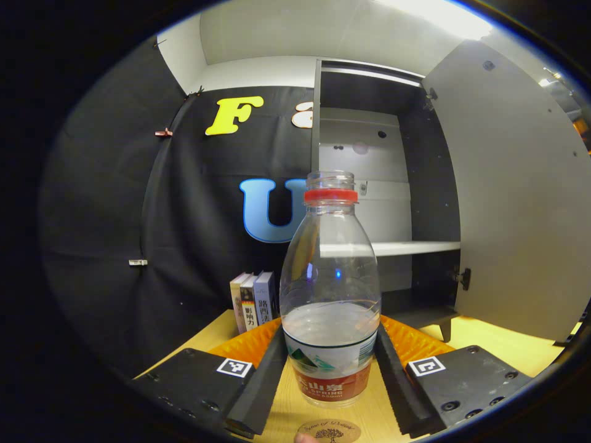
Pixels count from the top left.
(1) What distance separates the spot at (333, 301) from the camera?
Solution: 9.0 cm
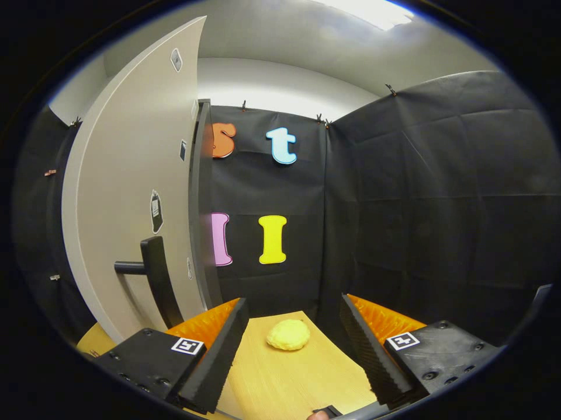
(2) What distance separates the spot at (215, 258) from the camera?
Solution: 88.7 cm
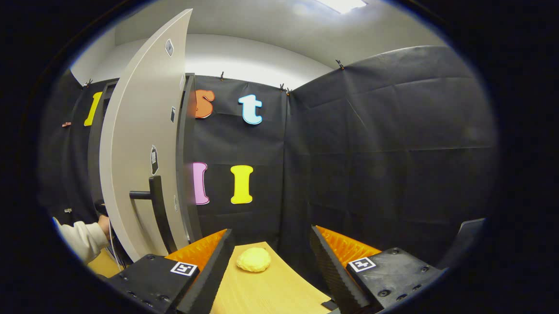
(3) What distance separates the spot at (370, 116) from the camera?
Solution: 60.5 cm
